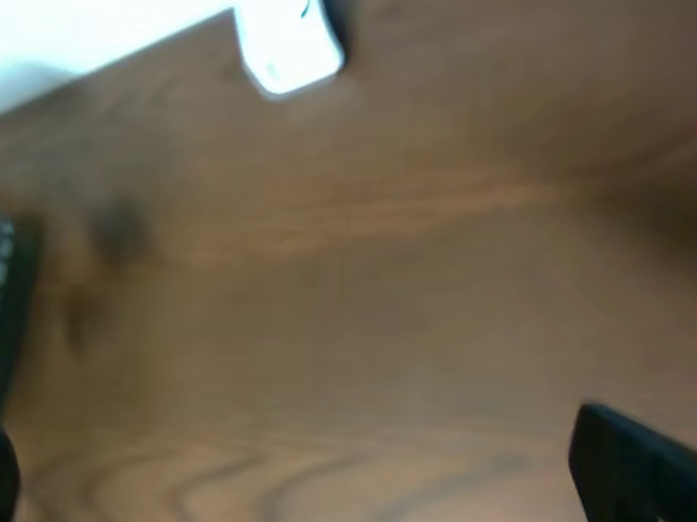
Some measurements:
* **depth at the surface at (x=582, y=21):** 468 mm.
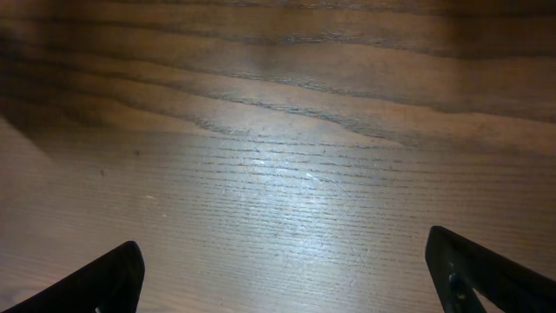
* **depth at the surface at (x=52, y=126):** 189 mm.
